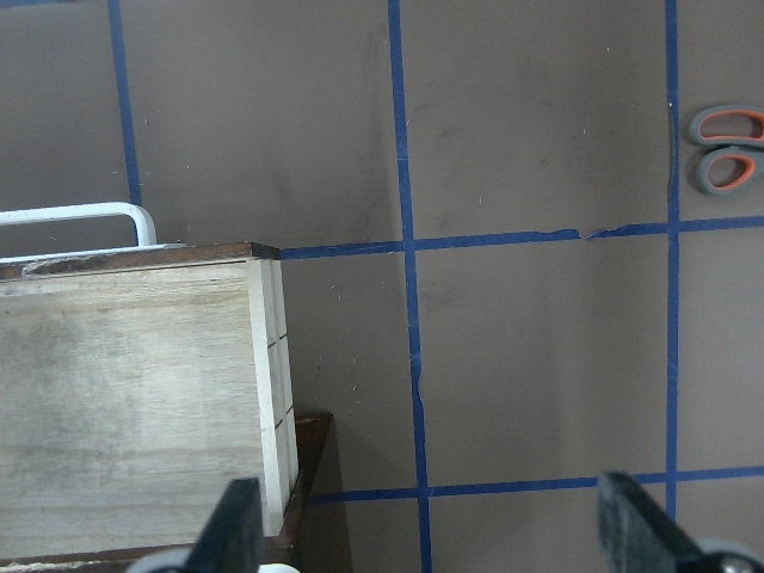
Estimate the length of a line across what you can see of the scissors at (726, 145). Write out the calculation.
Actual size: about 7.7 cm
Edge pixels: (726, 105), (726, 195)
Size in pixels = 195 - 105 = 90 px
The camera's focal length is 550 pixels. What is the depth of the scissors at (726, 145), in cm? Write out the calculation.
Distance = focal length * actual size / size in pixels = 550 * 7.7 / 90 = 47.1 cm
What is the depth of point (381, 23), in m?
0.48
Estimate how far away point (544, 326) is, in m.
0.51
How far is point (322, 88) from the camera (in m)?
0.48
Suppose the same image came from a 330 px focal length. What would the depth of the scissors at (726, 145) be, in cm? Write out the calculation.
Distance = focal length * actual size / size in pixels = 330 * 7.7 / 90 = 28.2 cm
